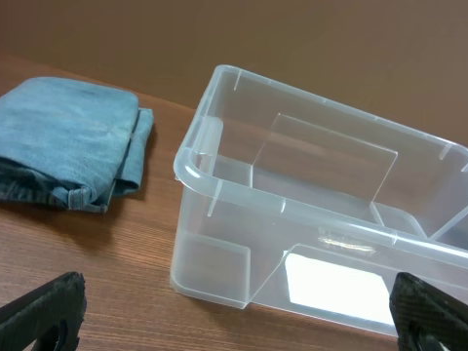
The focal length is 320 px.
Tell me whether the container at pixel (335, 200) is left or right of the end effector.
Right.
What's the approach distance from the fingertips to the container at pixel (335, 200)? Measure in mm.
Around 348 millimeters.
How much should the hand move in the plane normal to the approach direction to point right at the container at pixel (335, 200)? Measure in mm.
Right by 145 millimeters, down by 173 millimeters.
